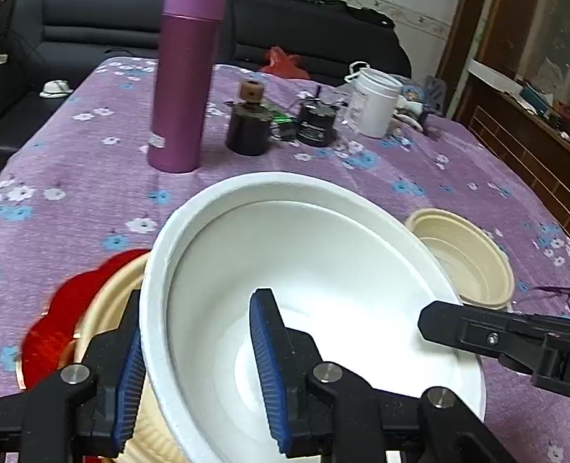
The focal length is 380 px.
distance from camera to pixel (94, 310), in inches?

6.5

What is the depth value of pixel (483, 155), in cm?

74.6

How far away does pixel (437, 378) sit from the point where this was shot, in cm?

15.4

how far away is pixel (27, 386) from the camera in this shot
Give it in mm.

159

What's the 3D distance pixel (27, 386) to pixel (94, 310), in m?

0.064

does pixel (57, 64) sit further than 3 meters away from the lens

Nope

